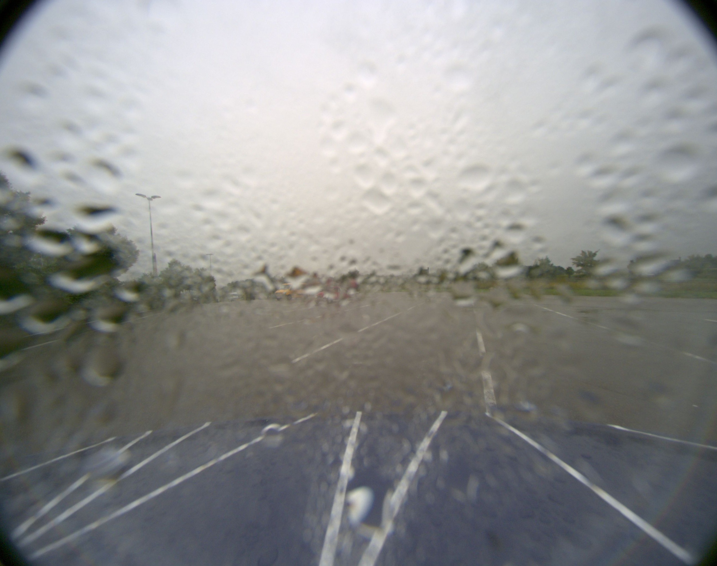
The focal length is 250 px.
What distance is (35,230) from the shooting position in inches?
374

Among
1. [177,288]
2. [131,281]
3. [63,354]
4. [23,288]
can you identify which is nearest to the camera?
[63,354]

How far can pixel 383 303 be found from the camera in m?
21.0

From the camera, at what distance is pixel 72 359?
20.8 ft

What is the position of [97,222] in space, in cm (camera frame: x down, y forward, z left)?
(-393, 1564, 1630)

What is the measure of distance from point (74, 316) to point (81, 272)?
215 centimetres

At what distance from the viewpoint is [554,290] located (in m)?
22.7

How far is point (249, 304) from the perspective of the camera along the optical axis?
84.1 feet

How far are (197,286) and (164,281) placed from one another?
36.5ft

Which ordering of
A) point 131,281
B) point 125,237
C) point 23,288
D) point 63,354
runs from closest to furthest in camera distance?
point 63,354 → point 23,288 → point 125,237 → point 131,281

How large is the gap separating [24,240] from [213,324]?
718 cm

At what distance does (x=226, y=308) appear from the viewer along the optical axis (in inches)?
786

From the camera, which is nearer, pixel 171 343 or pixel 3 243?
pixel 171 343

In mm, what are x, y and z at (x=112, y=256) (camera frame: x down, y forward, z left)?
(-1730, 14978, 14706)

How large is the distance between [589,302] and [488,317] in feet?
32.4

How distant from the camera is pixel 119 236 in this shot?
646 inches

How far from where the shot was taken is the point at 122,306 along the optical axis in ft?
53.9

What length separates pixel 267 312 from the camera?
1604 cm

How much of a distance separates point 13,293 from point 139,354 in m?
7.75

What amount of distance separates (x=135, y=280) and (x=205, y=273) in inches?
1105

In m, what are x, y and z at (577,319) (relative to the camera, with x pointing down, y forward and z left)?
(1.34, 10.11, -8.75)

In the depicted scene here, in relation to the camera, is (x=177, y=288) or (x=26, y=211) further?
(x=177, y=288)

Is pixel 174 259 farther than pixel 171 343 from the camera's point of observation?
Yes
